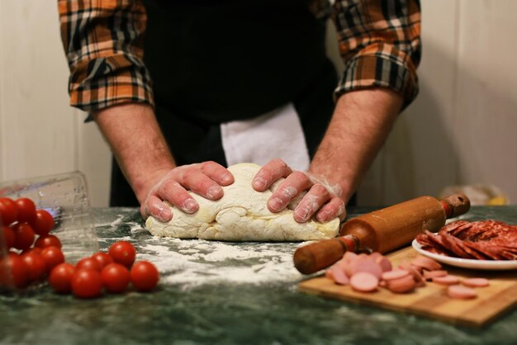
- Tell me how wide the wooden rolling pin is. Measure in centimeters. Roughly is fine.
- 6 cm
- What would you say the width of the cherry tomato at (87, 283) is, in centimeters? Roughly is fine.
- 3 cm
- How far into the scene is the wooden rolling pin, counting from the camera, in centimeters? Roughly is fine.
- 130 cm
- quick check: the raw pizza dough or the cherry tomato at (87, 283) closer to cam?
- The cherry tomato
- How far does the wooden rolling pin at (381, 230) sit from the raw pizza dough at (241, 216), in centimeters? Roughly is fine.
- 24 cm
